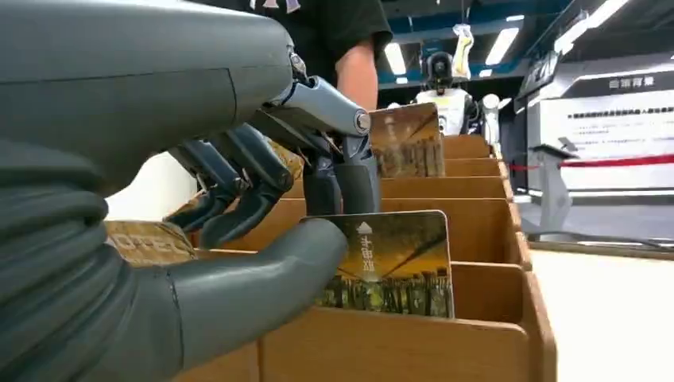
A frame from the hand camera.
Query: So how far away from us is the spot at pixel x=385, y=137 in this picture?
a) 2.7 inches b) 4.7 inches c) 8.3 inches
Result: c)
Query: Tell me the distance from the camera to the spot at pixel x=425, y=114.
a) 7.8 inches b) 16.3 inches
Result: a)
Query: what is distance between the spot at pixel x=385, y=137 and the spot at pixel x=425, y=114
Result: 1.1 inches
